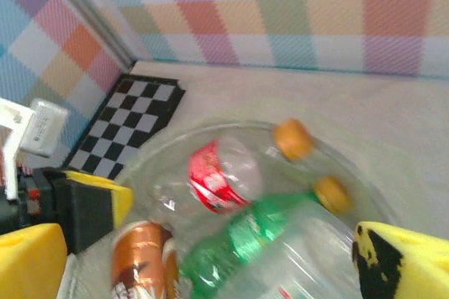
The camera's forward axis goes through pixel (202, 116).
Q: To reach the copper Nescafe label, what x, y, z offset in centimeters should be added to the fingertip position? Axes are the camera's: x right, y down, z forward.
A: -5.0, 8.6, 17.9
